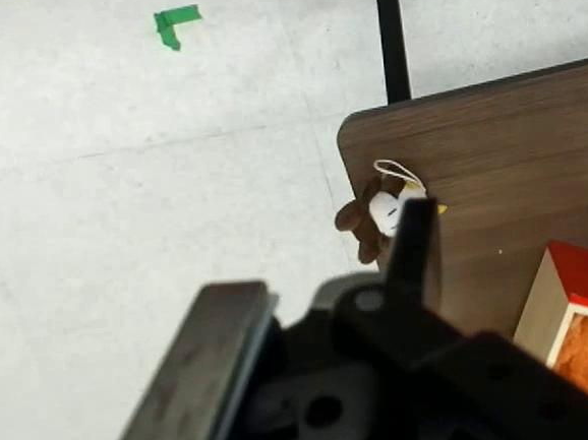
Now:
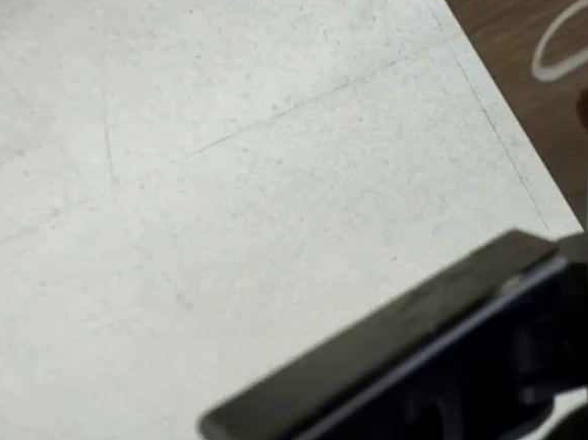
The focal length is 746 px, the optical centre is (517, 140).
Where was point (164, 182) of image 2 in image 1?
[22, 179]
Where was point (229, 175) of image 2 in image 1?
[88, 185]
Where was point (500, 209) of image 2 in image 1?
[319, 262]
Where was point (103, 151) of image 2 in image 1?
out of view
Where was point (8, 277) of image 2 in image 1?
out of view
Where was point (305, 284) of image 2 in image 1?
[130, 293]
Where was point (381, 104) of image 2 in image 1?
[244, 156]
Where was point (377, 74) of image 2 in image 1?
[247, 132]
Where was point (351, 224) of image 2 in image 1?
[188, 249]
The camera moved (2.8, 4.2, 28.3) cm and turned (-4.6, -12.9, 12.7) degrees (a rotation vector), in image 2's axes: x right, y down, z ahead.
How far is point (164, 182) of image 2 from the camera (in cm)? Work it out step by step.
Match in image 1: (22, 179)
Lens distortion: small
Corrected for the turn = (22, 179) rotated by (4.6, 12.9, -12.7) degrees = (248, 197)
Disparity in x = 248 - 164 = 84 px
Pixels from centre = 248 - 517 = -269 px
Depth = (focal length × move right - pixels from centre × move ahead) / disparity = (746 × 2.8 - (-269) × 28.3) / 84 = (2088.8 - (-7612.7)) / 84 = 9701.5 / 84 = 115.5 cm
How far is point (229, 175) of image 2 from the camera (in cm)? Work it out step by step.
Match in image 1: (88, 185)
Lens distortion: small
Corrected for the turn = (88, 185) rotated by (4.6, 12.9, -12.7) degrees = (301, 191)
Disparity in x = 301 - 229 = 72 px
Pixels from centre = 301 - 517 = -216 px
Depth = (focal length × move right - pixels from centre × move ahead) / disparity = (746 × 2.8 - (-216) × 28.3) / 72 = (2088.8 - (-6112.8)) / 72 = 8201.6 / 72 = 113.9 cm
